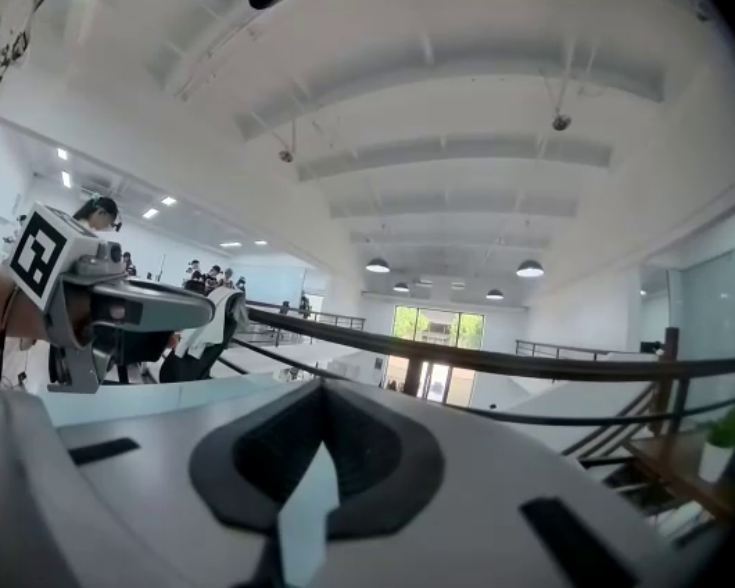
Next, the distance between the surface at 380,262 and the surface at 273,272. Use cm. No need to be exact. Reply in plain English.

A straight line from the surface at 380,262 to the surface at 273,272 would be 301 centimetres long.

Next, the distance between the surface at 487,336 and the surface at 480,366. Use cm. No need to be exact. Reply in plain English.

A straight line from the surface at 487,336 to the surface at 480,366 would be 616 centimetres long.

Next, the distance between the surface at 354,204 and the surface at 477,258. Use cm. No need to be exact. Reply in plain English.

A straight line from the surface at 354,204 to the surface at 477,258 would be 394 centimetres long.

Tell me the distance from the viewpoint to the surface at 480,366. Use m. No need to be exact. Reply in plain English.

The camera is separated from the surface at 480,366 by 0.76 metres.

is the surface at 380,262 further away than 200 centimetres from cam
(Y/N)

Y

